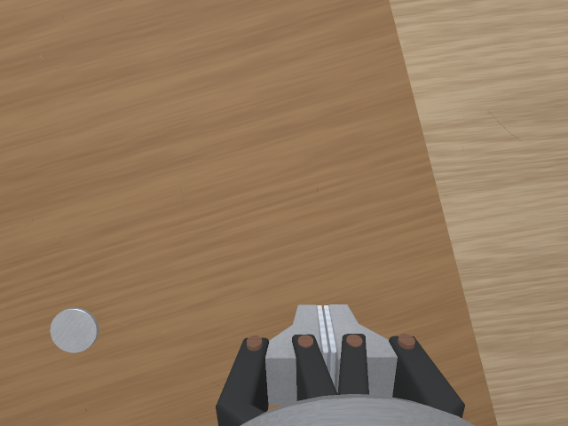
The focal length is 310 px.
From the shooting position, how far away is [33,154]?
0.437 feet

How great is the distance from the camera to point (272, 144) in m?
0.137

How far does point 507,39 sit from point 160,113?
159 mm

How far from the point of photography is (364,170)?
139 mm

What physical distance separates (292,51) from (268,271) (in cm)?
9.8

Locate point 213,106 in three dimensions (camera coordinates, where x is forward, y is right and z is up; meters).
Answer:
(0.135, -0.031, 0.047)

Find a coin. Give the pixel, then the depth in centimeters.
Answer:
(74, 330), 13.7 centimeters

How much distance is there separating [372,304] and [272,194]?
0.228ft

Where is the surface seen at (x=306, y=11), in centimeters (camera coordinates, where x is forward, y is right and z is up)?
(13.3, 1.0, 8.8)

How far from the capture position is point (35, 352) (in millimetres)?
139

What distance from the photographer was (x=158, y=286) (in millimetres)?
139

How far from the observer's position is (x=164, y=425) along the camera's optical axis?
5.65 inches

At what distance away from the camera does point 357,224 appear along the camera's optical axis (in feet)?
0.461

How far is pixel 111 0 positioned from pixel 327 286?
0.156 m

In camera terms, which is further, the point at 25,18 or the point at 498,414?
the point at 498,414

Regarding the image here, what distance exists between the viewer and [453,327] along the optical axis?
145 millimetres
